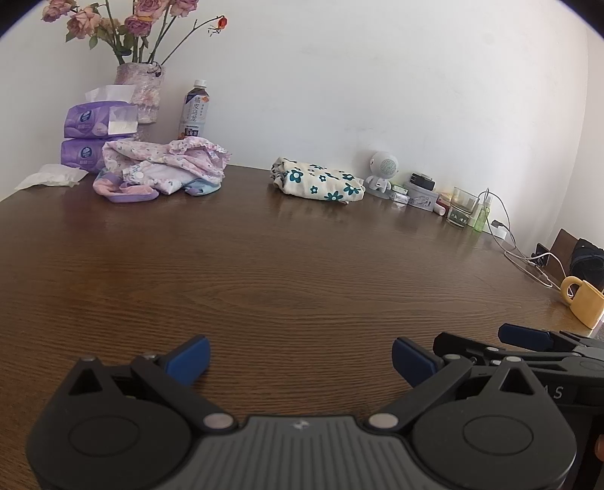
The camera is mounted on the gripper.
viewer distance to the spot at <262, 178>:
60 centimetres.
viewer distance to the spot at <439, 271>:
37 centimetres.
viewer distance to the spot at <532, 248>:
116 centimetres.
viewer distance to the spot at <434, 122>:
74 centimetres.
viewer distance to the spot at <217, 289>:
21 centimetres.
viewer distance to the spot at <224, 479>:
4 centimetres.
